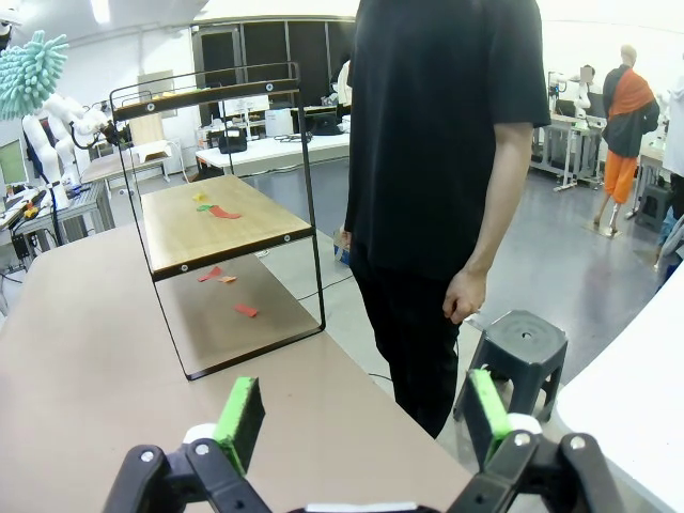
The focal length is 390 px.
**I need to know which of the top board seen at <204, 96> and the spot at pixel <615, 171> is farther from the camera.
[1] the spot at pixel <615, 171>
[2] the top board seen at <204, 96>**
1

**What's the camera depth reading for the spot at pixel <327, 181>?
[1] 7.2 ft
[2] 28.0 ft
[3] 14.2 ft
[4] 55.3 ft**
3

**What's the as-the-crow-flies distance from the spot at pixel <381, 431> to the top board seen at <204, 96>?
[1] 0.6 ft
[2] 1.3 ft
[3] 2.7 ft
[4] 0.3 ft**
2

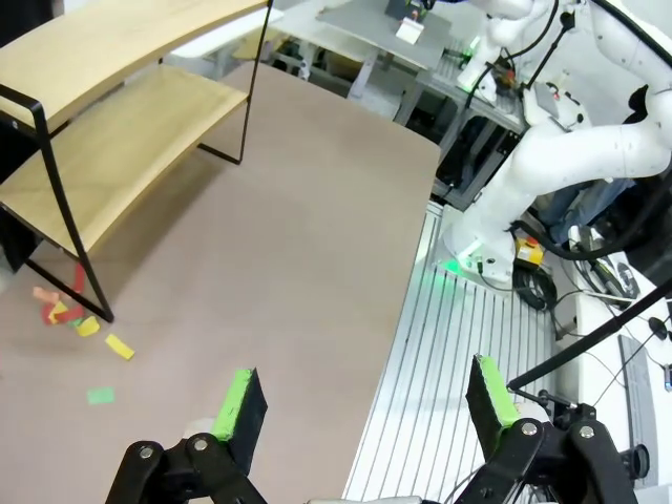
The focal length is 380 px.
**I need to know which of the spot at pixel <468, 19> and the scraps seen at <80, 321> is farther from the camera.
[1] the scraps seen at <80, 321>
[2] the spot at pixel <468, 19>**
2

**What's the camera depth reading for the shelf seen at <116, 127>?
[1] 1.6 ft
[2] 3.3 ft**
1

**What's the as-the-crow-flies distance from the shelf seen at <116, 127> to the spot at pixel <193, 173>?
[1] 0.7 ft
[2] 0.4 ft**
1

